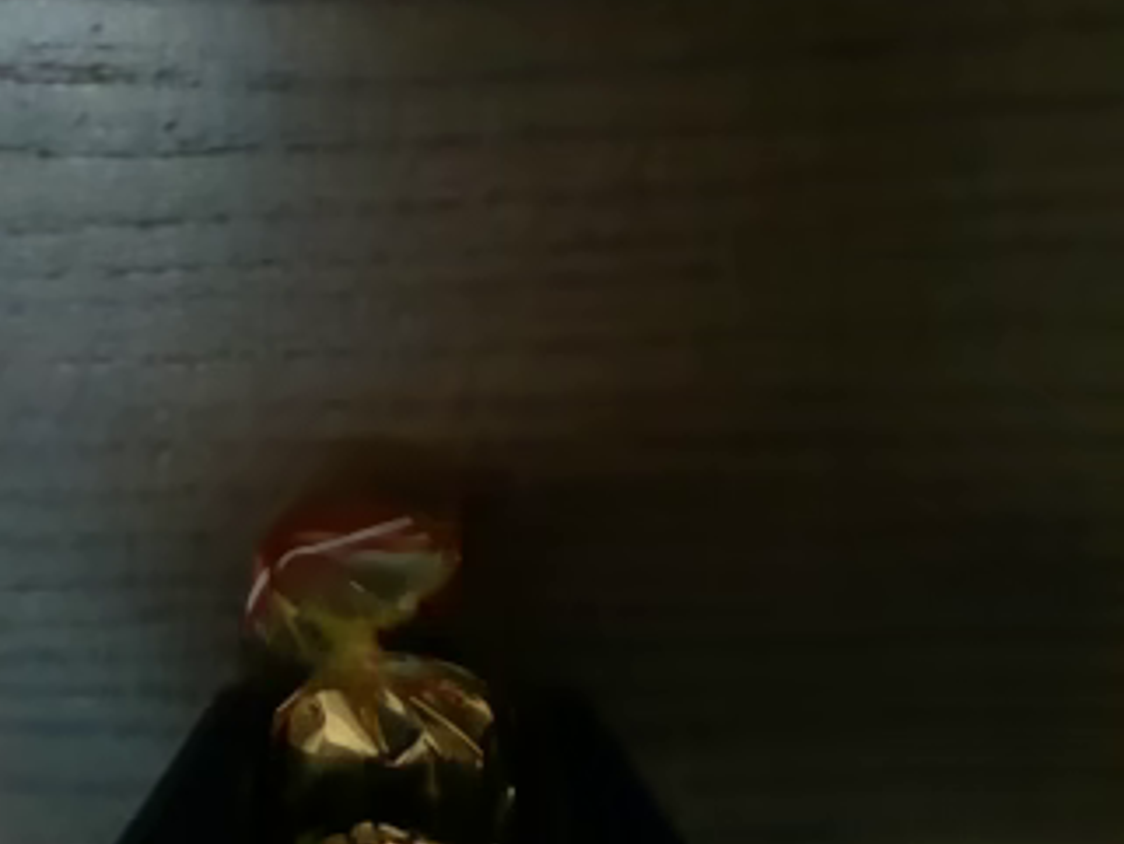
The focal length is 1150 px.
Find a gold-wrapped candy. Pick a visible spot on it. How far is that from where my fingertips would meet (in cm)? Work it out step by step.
Where the fingertips would meet: at (431, 692), depth ≈ 9.9 cm
Gold-wrapped candy: at (383, 733), depth ≈ 8.2 cm
Ahead = object depth − fingertip depth = 8.2 − 9.9 = -1.7 cm
Right of the fingertips ≈ -0.4 cm
Down from the fingertips ≈ -0.2 cm
Total distance = √(ahead² + right² + down²) = √((-1.7)² + (-0.4)² + (-0.2)²) = 1.8 cm
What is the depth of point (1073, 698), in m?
0.103
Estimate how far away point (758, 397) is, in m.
0.093
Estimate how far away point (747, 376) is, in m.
0.092
